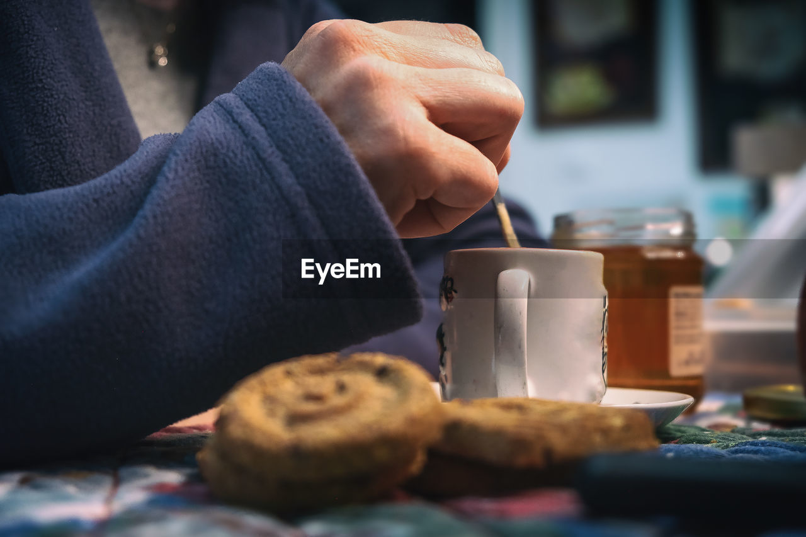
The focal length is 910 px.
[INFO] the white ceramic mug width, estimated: 6.3 cm
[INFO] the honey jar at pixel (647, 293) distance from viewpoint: 46.1 cm
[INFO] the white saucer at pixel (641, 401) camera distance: 37.3 cm
